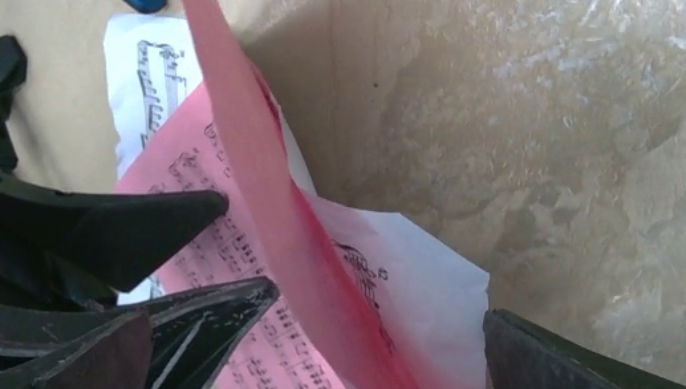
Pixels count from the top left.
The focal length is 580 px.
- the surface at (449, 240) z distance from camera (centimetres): 24.1
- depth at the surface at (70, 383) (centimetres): 9.6
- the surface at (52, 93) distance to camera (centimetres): 39.7
